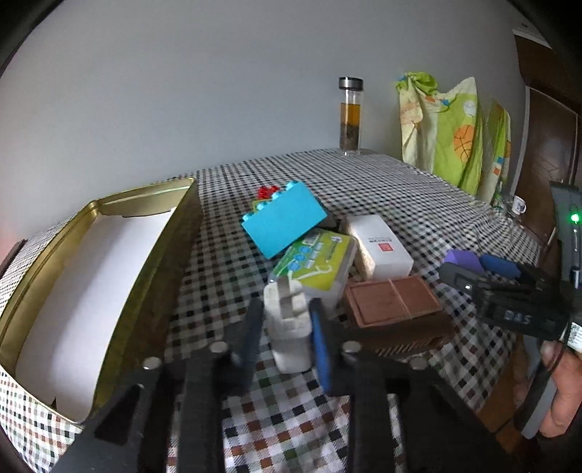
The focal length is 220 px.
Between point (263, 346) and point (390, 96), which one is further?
point (390, 96)

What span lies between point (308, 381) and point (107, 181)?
1.820ft

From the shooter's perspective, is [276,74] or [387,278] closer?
[387,278]

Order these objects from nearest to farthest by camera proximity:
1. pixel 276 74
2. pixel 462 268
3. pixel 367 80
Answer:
pixel 462 268, pixel 276 74, pixel 367 80

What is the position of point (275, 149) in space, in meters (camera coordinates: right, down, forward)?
(-0.023, -0.249, 0.522)

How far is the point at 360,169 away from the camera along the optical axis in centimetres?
43.4

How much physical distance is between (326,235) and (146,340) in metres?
0.163

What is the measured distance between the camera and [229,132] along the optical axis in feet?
1.484

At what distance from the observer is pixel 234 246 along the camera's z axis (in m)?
0.226

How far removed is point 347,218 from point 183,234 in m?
0.164

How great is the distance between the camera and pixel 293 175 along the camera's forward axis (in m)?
0.400

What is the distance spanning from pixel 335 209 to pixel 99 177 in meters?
0.517

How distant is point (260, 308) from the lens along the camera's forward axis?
4.38 inches

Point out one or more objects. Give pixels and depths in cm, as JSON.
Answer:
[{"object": "white box", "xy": [380, 245], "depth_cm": 18.0}, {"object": "open gold tin", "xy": [146, 262], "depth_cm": 12.7}, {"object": "white plug adapter", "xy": [289, 327], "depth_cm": 10.5}, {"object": "green patterned cloth", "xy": [451, 134], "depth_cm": 54.4}, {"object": "green-labelled case", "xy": [317, 262], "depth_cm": 16.6}, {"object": "brown box", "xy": [393, 300], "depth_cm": 14.2}]

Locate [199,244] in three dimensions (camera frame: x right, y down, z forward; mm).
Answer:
(-94, -4, 232)

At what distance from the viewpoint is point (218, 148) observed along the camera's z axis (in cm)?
46.3

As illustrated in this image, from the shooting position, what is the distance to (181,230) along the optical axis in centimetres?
19.6

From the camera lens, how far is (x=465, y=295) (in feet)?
0.515
